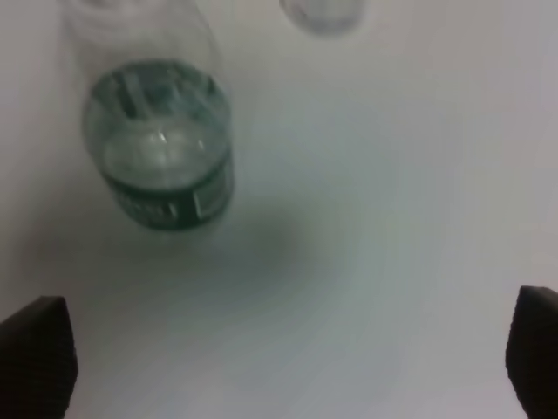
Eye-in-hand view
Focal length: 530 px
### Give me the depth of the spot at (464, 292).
27.5 cm

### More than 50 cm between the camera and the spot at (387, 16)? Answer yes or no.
no

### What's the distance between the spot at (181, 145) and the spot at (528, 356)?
13.5 cm

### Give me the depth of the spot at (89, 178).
27.3 cm

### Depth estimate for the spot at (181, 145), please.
19.8 cm

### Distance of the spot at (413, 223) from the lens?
28.5 cm

